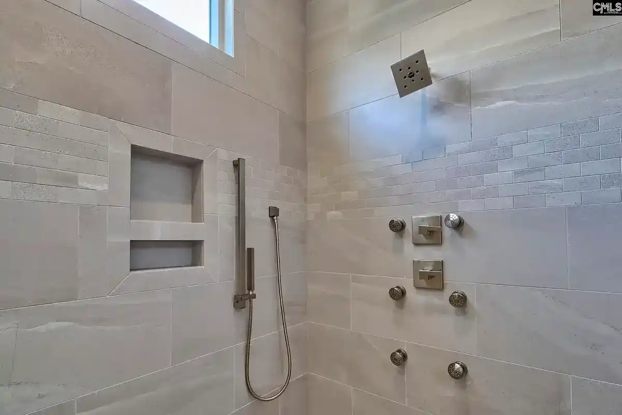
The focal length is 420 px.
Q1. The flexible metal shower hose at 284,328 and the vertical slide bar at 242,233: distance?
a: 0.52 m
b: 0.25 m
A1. a

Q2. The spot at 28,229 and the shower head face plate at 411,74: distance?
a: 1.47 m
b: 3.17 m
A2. a

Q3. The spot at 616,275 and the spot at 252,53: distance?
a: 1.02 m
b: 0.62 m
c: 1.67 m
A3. c

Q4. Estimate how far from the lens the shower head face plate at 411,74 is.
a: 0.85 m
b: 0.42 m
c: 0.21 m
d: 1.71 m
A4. d

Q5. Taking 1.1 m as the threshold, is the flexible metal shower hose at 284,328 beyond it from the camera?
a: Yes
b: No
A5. a

